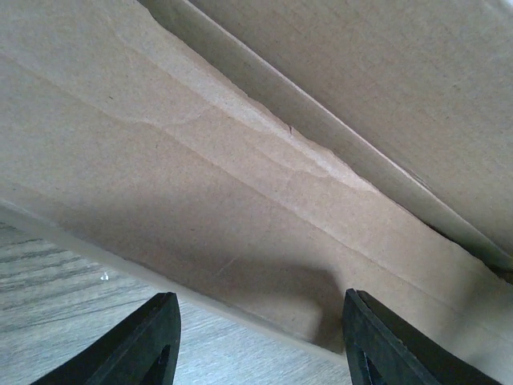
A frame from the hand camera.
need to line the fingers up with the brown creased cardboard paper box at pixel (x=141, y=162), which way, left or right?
left

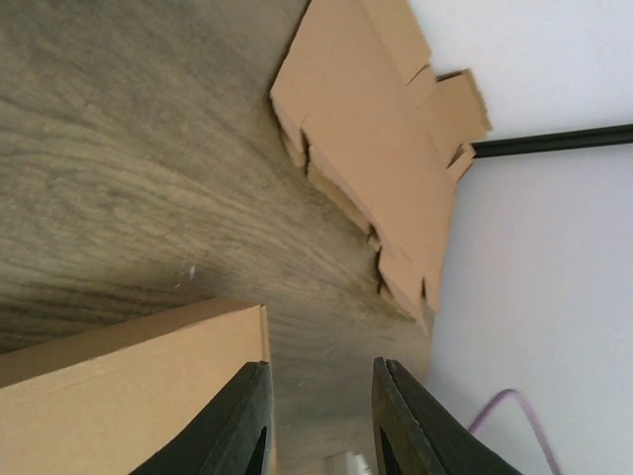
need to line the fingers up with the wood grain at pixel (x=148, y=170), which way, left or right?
left

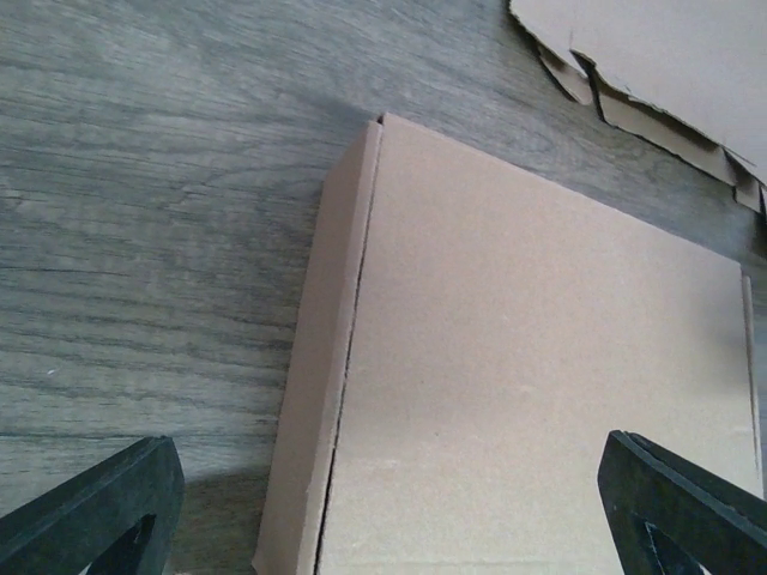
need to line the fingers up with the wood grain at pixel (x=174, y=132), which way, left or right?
left

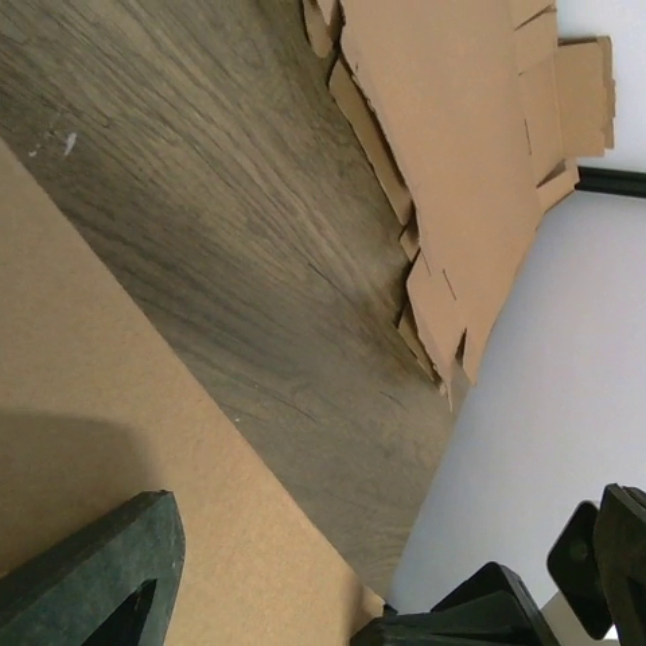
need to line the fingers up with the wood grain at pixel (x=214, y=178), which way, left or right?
left

